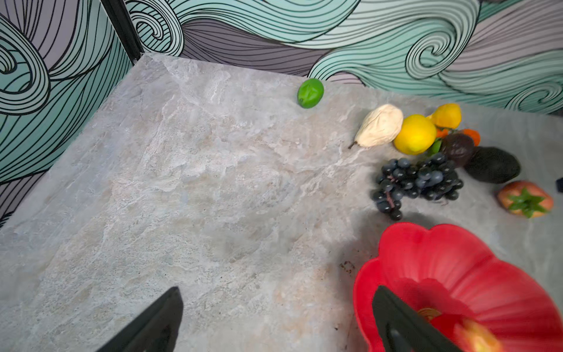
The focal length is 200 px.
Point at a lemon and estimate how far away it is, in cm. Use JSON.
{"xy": [415, 138], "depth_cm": 37.7}
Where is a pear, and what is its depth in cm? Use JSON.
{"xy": [382, 123], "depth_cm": 36.9}
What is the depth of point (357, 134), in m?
0.399
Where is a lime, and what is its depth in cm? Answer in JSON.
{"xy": [311, 89], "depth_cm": 41.4}
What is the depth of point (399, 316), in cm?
7.4
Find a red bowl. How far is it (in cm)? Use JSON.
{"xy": [437, 265], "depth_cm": 27.9}
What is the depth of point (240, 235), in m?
0.291
